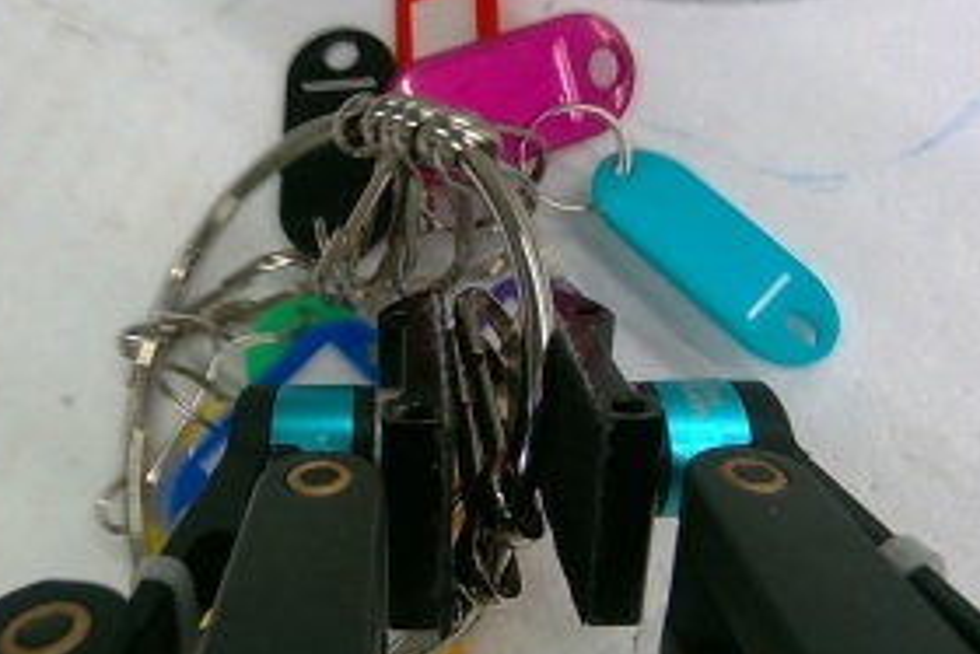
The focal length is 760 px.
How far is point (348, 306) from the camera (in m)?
0.117
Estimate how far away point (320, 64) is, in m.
0.149
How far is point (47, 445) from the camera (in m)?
0.142
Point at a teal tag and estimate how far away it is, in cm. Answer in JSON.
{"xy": [663, 211], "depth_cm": 12.8}
